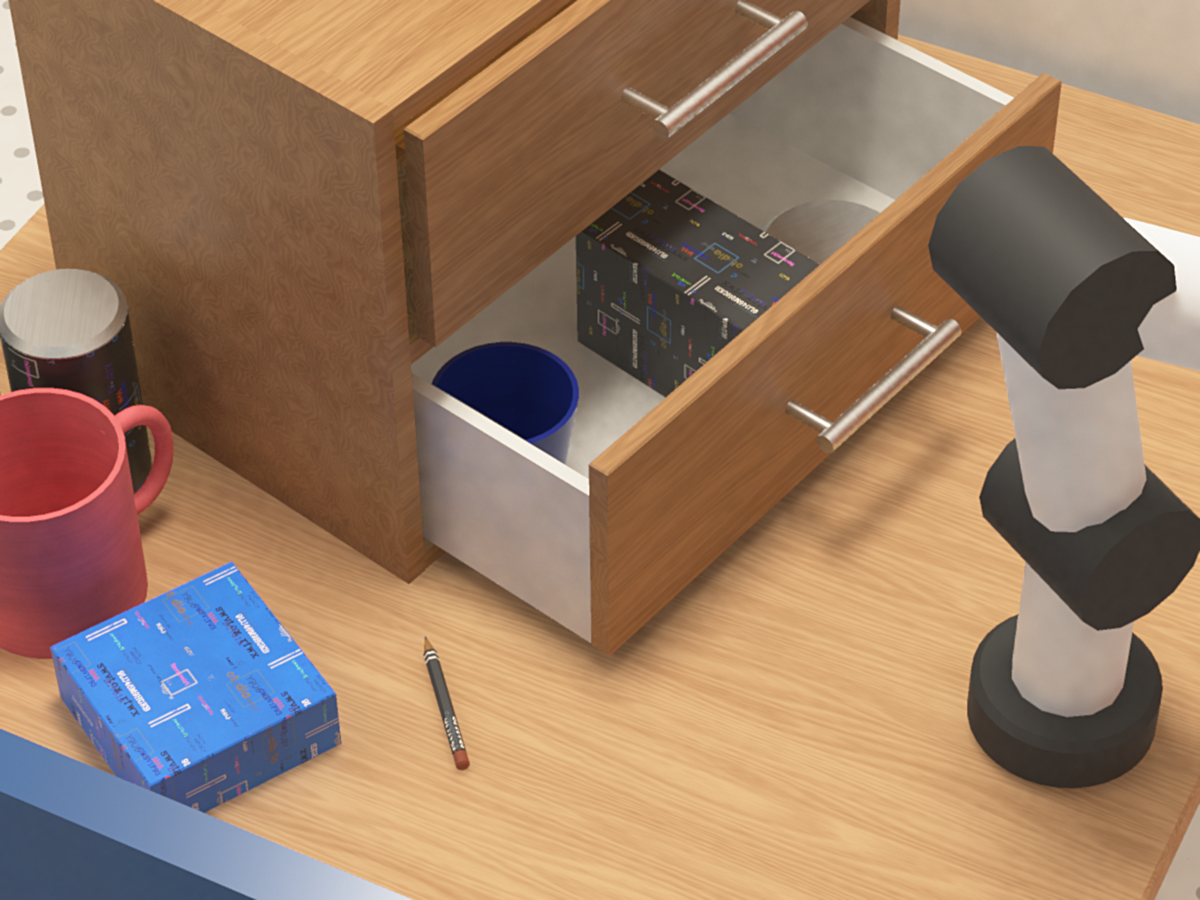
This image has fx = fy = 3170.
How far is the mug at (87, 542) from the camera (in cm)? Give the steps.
Actual span ≈ 11.7 cm
Edge pixels: (87, 397), (87, 629)
Span in the image = 629 - 397 = 232 px
Distance = focal length × actual span / span in the image = 3170 × 11.7 / 232 = 159.9 cm
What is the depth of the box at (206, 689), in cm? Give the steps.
Actual span ≈ 10.9 cm
Edge pixels: (95, 745), (297, 645)
Span in the image = √((297 - 95)² + (745 - 645)²) = 225 px
Distance = focal length × actual span / span in the image = 3170 × 10.9 / 225 = 153.6 cm
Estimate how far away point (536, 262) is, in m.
1.569
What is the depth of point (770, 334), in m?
1.562
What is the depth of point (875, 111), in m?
1.794
